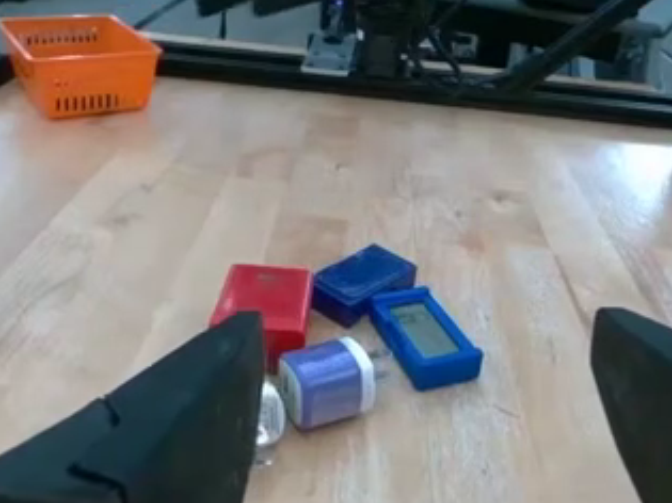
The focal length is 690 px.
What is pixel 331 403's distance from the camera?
30.6 centimetres

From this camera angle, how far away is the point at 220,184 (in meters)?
0.526

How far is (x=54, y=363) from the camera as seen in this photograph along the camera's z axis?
0.339m

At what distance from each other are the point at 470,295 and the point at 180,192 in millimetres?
224

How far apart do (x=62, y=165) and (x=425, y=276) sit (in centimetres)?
29.2

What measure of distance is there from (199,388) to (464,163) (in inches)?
21.44

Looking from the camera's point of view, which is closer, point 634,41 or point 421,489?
point 421,489

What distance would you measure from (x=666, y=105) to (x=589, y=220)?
0.330 metres

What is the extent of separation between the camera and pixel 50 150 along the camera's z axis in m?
0.551

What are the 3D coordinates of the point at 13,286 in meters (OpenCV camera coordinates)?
(-0.178, 0.019, 0.390)

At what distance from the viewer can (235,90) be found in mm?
716

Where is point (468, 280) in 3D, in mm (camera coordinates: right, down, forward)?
(83, 18, 432)

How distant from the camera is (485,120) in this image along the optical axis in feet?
2.300

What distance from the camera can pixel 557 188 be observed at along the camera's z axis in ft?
1.870

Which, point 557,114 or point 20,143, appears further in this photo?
point 557,114

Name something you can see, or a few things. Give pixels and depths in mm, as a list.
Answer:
- light-blue cylinder (327, 378): 304 mm

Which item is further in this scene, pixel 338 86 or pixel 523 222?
pixel 338 86

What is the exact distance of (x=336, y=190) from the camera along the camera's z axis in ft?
1.741
